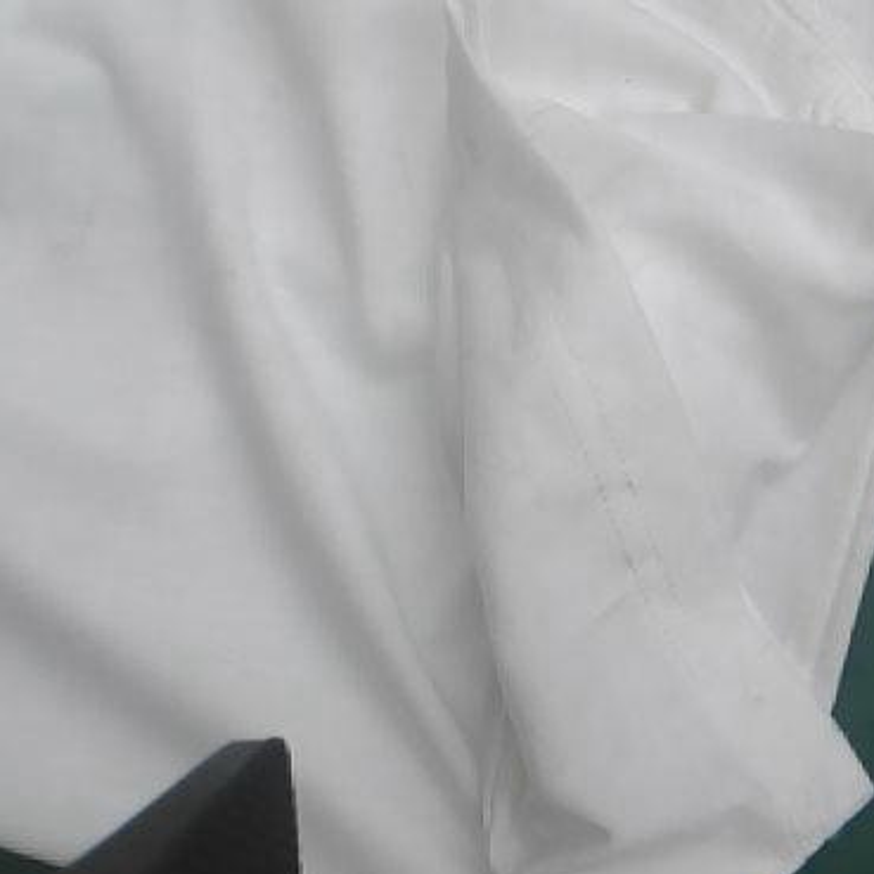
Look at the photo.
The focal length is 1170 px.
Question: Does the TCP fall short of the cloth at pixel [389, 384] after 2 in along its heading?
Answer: Yes.

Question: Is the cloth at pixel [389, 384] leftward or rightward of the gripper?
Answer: Left.

